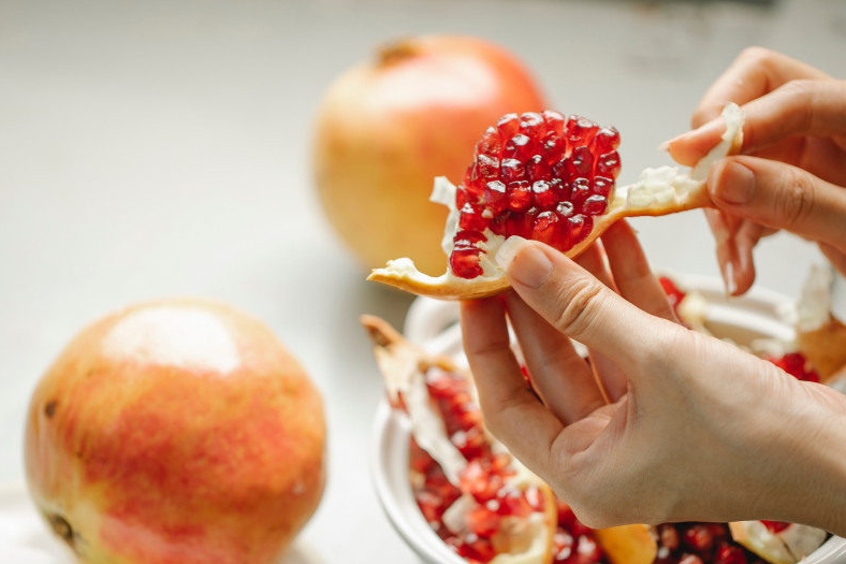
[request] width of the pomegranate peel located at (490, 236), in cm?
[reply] About 4.3 cm across.
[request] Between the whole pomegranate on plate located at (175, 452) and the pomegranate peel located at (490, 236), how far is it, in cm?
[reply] Around 12.0 cm.
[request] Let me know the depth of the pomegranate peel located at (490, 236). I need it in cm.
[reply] About 40.6 cm.
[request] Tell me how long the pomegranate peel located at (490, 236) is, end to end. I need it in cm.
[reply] About 11.1 cm.
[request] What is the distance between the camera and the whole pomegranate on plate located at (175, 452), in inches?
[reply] That's 17.6 in.
